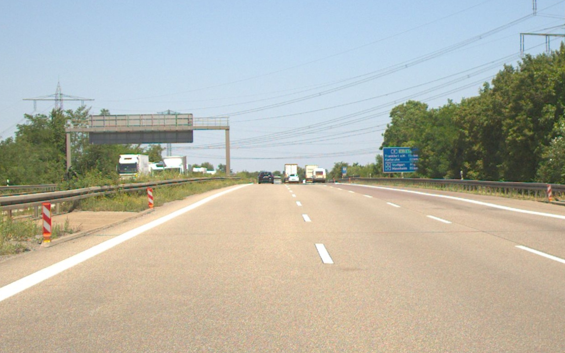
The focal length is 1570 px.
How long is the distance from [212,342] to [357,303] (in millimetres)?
3829

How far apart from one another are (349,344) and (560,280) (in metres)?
7.89

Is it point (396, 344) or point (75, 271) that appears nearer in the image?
point (396, 344)

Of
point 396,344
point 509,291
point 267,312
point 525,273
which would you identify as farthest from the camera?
point 525,273

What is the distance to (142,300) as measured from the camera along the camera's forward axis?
1715cm

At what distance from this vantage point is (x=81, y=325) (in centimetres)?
1455

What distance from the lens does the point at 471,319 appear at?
15.2 meters

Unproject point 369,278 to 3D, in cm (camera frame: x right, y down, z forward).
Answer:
(114, 132, 2047)

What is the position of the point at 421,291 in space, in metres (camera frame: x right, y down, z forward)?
(1.64, 1.35, 18.42)

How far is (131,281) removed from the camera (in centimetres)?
1950

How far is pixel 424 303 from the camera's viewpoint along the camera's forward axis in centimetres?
1685

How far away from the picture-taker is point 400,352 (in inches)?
491

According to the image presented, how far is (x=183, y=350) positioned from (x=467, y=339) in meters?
2.56

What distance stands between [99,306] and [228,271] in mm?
5110

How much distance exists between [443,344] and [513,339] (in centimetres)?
79

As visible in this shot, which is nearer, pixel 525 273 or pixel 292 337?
pixel 292 337

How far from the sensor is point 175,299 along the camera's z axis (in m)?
17.2

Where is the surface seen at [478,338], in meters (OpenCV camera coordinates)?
(1.73, 1.42, 13.77)

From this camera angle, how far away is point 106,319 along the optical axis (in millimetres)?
15064

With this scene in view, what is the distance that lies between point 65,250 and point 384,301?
10.5 metres

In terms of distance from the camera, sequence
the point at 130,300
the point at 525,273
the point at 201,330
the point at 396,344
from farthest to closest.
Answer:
the point at 525,273
the point at 130,300
the point at 201,330
the point at 396,344

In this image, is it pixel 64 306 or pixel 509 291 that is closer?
pixel 64 306

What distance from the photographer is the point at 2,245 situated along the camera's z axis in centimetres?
2598
